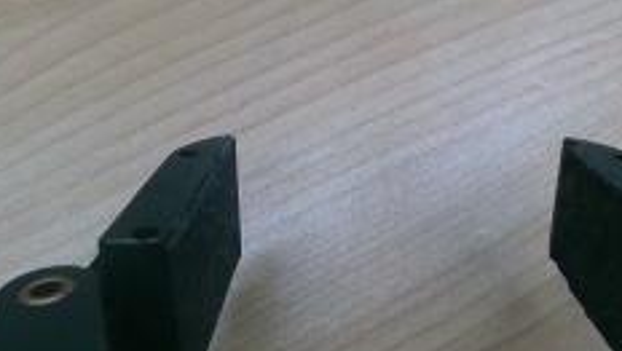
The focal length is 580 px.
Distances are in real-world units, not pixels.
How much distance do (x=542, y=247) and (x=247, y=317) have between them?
0.060 metres

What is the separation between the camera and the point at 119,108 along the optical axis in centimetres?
13.6

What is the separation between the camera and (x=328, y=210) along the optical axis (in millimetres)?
122

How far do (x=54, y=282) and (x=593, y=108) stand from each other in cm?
11.7

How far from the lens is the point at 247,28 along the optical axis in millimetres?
146

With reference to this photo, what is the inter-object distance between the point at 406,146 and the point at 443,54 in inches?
1.10

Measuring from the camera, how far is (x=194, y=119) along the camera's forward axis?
13.4 centimetres

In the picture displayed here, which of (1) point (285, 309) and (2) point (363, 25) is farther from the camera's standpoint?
(2) point (363, 25)

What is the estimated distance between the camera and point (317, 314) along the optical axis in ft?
0.369

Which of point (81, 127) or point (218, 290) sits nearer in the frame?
point (218, 290)

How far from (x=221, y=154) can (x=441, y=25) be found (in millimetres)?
78

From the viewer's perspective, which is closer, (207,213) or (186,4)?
(207,213)

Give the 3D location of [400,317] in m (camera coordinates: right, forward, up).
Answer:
(0.017, 0.111, -0.027)

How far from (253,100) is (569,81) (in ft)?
0.246

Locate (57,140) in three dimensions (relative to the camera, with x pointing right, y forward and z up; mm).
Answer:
(-56, 132, 8)

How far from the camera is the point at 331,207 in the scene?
0.401 feet

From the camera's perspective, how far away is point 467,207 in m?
0.121

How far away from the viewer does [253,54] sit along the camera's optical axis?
5.58 inches

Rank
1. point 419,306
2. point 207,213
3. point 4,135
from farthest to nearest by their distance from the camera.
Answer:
point 4,135 → point 419,306 → point 207,213

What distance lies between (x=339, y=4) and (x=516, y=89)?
50mm

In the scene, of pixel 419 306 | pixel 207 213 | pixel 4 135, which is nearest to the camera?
pixel 207 213

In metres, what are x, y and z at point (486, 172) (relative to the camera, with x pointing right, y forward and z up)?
(0.038, 0.124, 0.001)

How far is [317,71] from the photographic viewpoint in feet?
0.455
